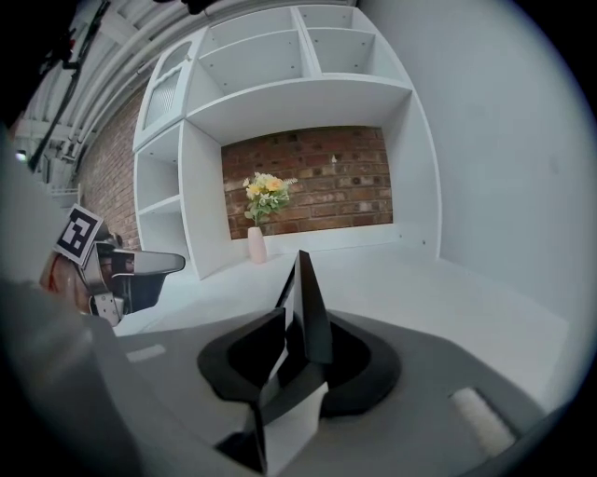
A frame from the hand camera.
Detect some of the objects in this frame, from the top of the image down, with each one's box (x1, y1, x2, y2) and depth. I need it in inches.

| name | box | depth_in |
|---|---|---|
| yellow flower bouquet | [243, 172, 298, 226] | 15.1 |
| pink vase | [248, 226, 267, 264] | 17.7 |

